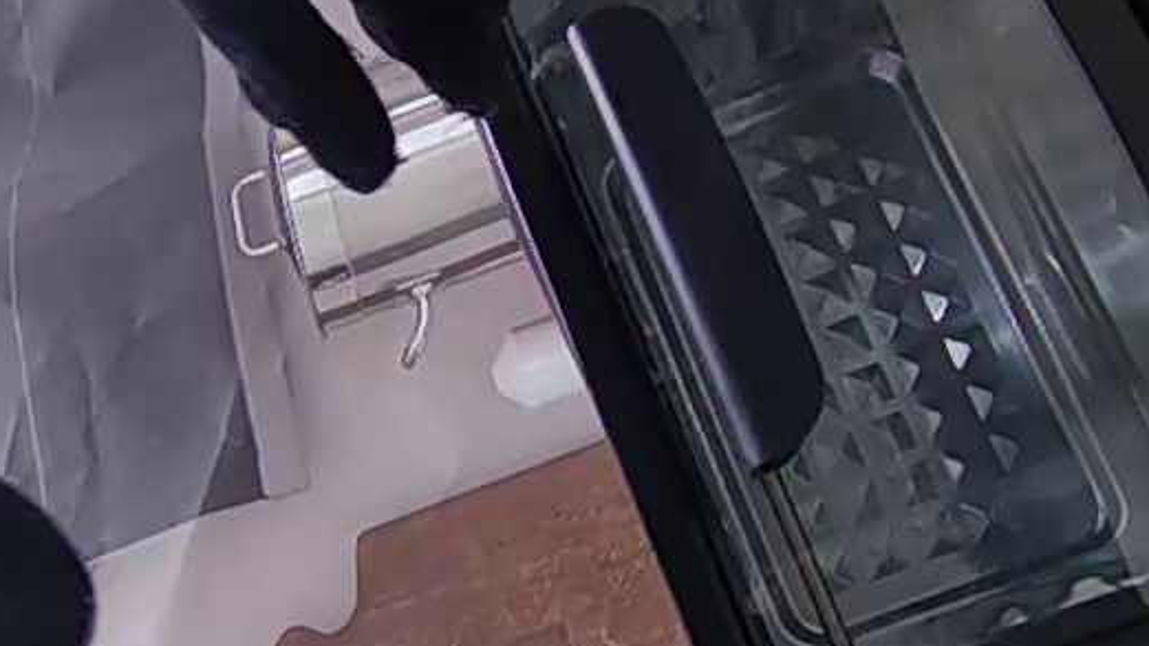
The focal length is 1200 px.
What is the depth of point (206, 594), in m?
0.732
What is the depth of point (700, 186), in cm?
30.7
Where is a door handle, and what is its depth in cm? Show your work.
Position in the image: (698, 232)
Opposite edges: (612, 8), (796, 450)
Size in the image = sqrt((796 - 612)^2 + (450 - 8)^2) = 479 px
Real size ≈ 12.8 cm
Depth = focal length * real size / size in the image = 1200 * 12.8 / 479 = 32.1 cm
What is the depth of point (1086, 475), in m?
0.293
